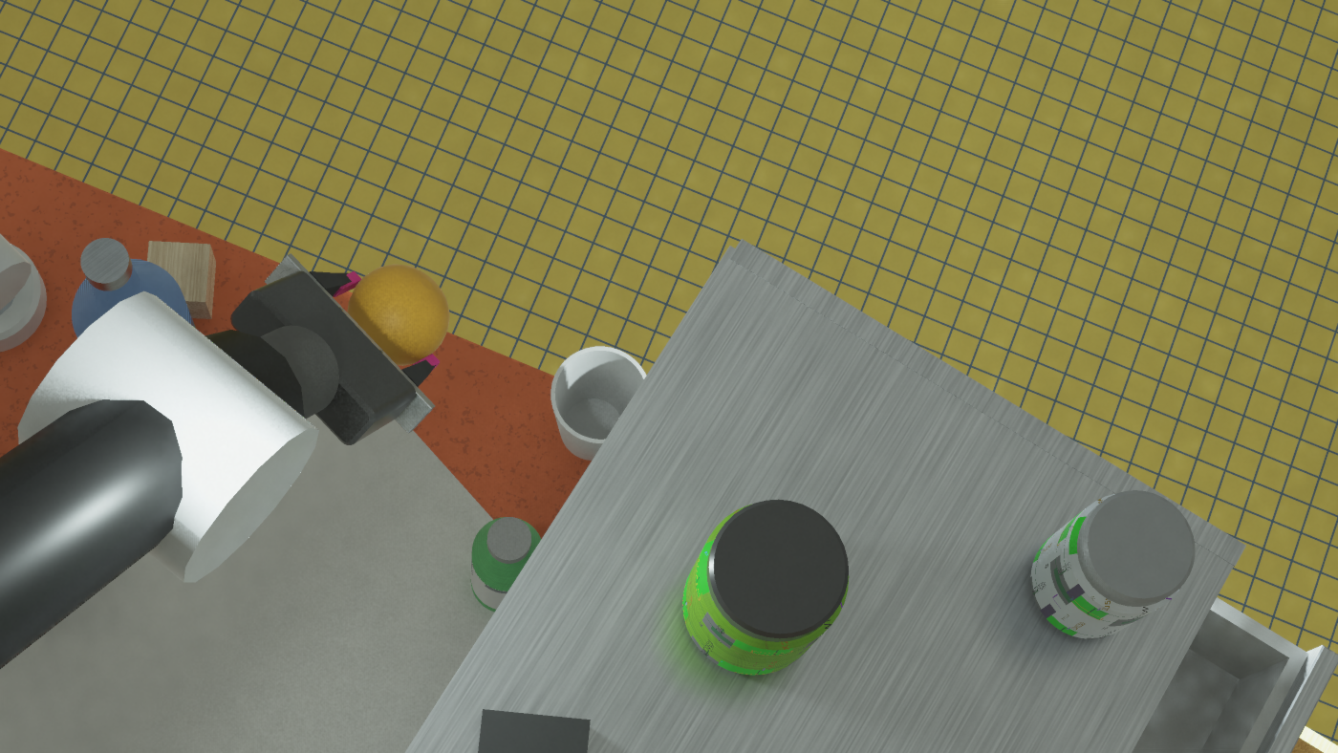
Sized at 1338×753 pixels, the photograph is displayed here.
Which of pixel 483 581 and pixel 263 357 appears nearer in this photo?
pixel 263 357

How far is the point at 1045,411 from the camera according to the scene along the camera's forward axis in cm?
278.7

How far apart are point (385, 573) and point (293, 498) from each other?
89 mm

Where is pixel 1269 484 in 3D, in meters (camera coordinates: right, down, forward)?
(0.700, 0.126, 2.788)

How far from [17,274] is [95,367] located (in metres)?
0.568

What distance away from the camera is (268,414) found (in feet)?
3.885

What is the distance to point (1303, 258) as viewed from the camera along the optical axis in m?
2.865

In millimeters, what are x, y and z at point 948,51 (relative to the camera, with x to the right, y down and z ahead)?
(338, -394, 2895)

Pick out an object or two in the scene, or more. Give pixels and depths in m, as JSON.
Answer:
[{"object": "jar", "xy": [766, 587], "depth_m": 1.148}, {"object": "cup", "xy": [593, 396], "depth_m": 1.812}]

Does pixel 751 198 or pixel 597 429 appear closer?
pixel 597 429

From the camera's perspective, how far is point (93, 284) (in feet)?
4.961

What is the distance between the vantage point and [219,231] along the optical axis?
2757mm

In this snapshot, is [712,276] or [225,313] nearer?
[712,276]

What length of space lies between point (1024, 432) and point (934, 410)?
0.165ft

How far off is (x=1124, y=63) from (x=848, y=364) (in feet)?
5.630

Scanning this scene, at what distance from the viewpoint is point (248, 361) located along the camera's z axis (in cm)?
123.4

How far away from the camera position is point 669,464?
1276 millimetres

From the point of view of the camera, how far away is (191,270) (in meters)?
1.773
